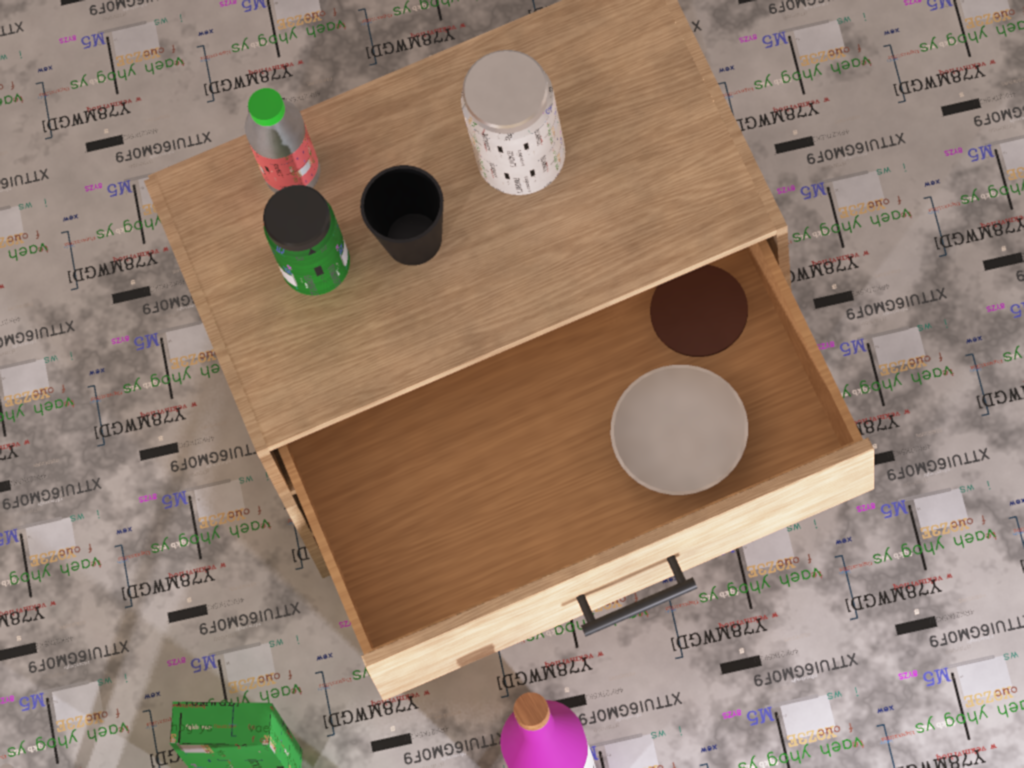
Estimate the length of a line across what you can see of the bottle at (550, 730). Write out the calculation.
Physical span ≈ 7.2 cm
Opposite edges: (502, 730), (583, 730)
Span in the image = 583 − 502 = 81 px
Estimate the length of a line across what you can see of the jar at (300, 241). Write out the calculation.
Physical span ≈ 6.0 cm
Opposite edges: (273, 253), (338, 227)
Span in the image = √((338 − 273)² + (253 − 227)²) = 70 px
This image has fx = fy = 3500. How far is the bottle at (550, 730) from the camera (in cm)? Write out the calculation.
Distance = focal length × physical span ÷ span in the image = 3500 × 7.2 ÷ 81 = 311.1 cm
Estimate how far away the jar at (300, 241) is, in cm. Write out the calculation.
Distance = focal length × physical span ÷ span in the image = 3500 × 6.0 ÷ 70 = 300.0 cm
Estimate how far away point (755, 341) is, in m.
3.151
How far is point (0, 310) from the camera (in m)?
3.522
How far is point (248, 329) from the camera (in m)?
3.070
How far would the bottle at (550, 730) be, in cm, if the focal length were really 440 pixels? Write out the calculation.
Distance = focal length × physical span ÷ span in the image = 440 × 7.2 ÷ 81 = 39.1 cm
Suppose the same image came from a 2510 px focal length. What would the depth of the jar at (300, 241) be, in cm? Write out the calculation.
Distance = focal length × physical span ÷ span in the image = 2510 × 6.0 ÷ 70 = 215.1 cm
